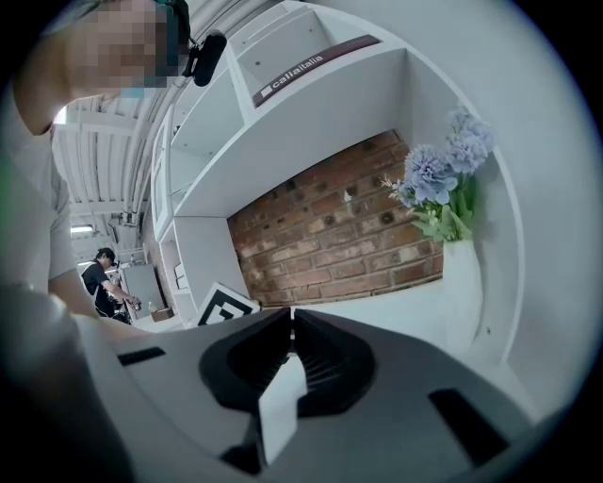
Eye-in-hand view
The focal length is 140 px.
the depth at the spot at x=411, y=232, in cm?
About 34.8 cm.

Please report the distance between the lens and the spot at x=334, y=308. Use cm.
About 40.9 cm.

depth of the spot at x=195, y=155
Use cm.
About 51.7 cm.

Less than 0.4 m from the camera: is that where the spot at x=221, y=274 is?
Nope.

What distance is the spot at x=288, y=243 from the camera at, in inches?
About 21.7 in.

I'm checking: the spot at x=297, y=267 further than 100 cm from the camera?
Nope.

